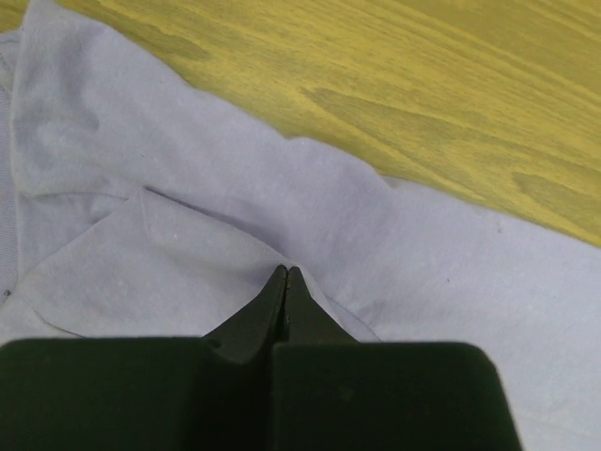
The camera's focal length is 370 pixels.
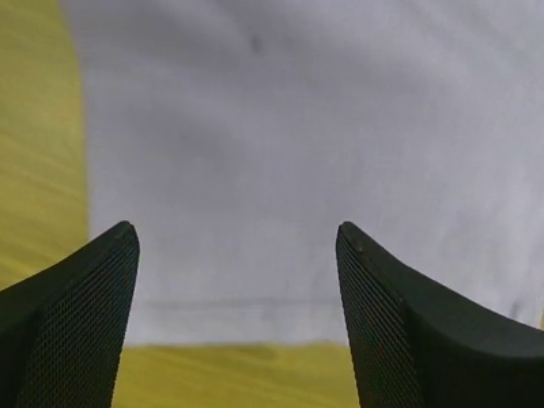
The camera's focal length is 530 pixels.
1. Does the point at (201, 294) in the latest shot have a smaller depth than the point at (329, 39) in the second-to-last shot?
no
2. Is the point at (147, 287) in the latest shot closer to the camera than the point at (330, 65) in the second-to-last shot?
no
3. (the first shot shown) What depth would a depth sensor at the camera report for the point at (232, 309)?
19.2 centimetres
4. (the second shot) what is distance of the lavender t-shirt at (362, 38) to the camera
18.7 centimetres
